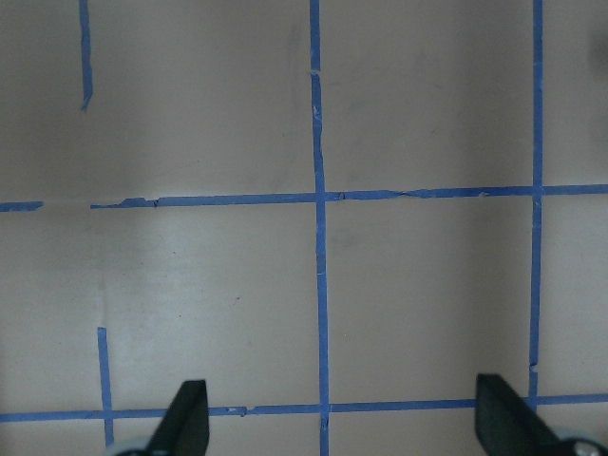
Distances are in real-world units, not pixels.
pixel (323, 258) → pixel (319, 375) length: 0.133 m
pixel (323, 258) camera depth: 0.489 m
pixel (351, 211) z distance from camera: 0.485 m
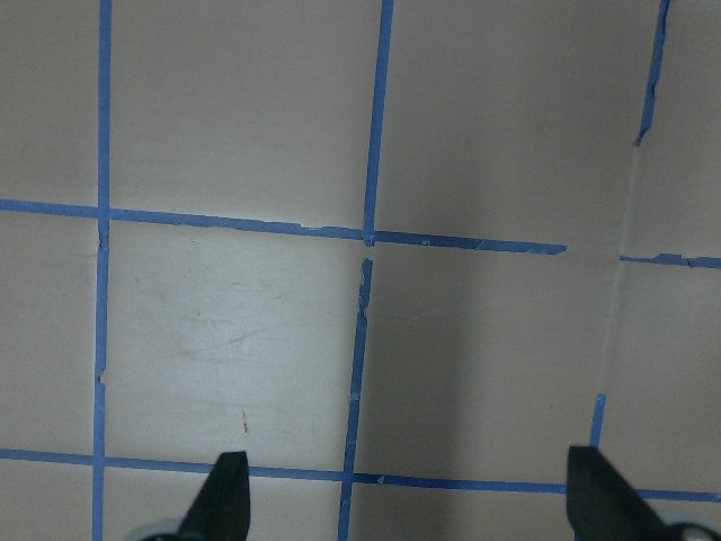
pixel (343, 117) → pixel (527, 79) length: 0.168 m
pixel (527, 79) camera depth: 0.466 m
pixel (343, 117) z distance from camera: 0.466 m
